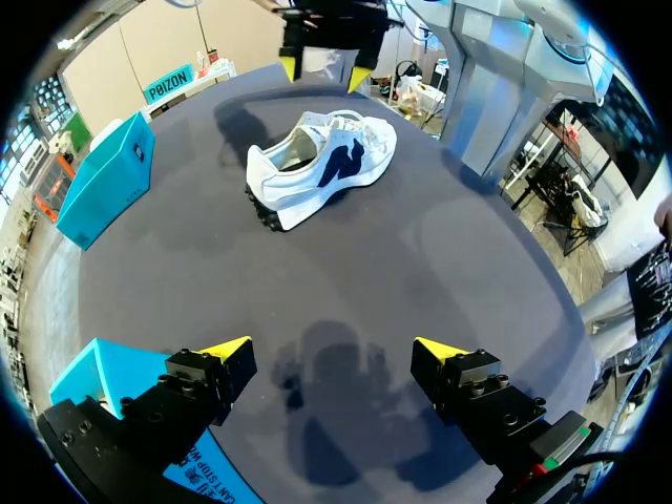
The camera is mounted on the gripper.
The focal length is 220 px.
### How much farther from the camera is the spot at (x=515, y=231) than the spot at (x=313, y=126)?
(A) 1.0 centimetres
(B) 2.2 centimetres
(C) 0.5 centimetres
(D) 4.7 centimetres
(D)

### Of the spot at (x=286, y=197) and the spot at (x=288, y=104), which sits deeper in the scene?
(A) the spot at (x=288, y=104)
(B) the spot at (x=286, y=197)
(A)

### What distance is the shoe located at (x=320, y=169) from the camera at?
(A) 46.9 centimetres
(B) 27.4 centimetres
(B)

### The spot at (x=233, y=296) is less than 20 centimetres from camera, true?
(A) Yes
(B) No
(B)

### Taking depth into account, what's the distance between the shoe located at (x=320, y=169) and the spot at (x=313, y=126)?
(A) 7.0 centimetres
(B) 11.3 centimetres
(C) 18.2 centimetres
(D) 29.5 centimetres
(A)

### Estimate the camera's range to the spot at (x=366, y=234).
(A) 6.2 centimetres
(B) 18.4 centimetres
(C) 31.5 centimetres
(D) 10.7 centimetres
(C)

### From where this photo was taken, how far away is the spot at (x=381, y=268)?
(A) 48.6 centimetres
(B) 29.3 centimetres
(B)

